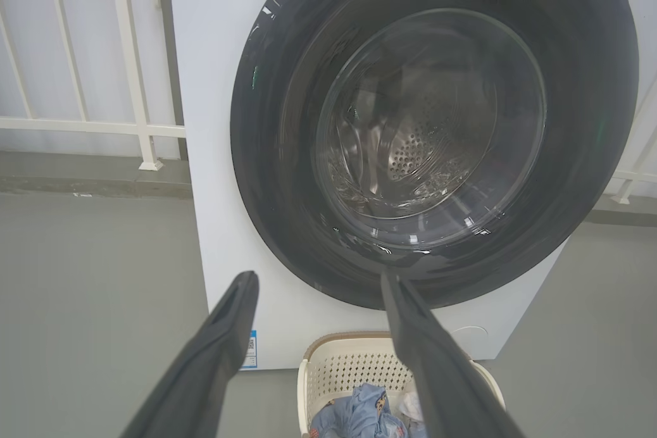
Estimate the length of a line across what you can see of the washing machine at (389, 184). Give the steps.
Real size: about 52.7 cm
Endpoints: (192, 184), (606, 184)
Size in the image = 606 - 192 = 414 px
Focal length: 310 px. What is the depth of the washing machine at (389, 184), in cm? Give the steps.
Depth = focal length * real size / size in the image = 310 * 52.7 / 414 = 39.5 cm
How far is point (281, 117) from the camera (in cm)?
33.6
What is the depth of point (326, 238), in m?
0.420
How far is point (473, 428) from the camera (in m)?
0.058
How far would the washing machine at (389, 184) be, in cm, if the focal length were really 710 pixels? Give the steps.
Depth = focal length * real size / size in the image = 710 * 52.7 / 414 = 90.4 cm
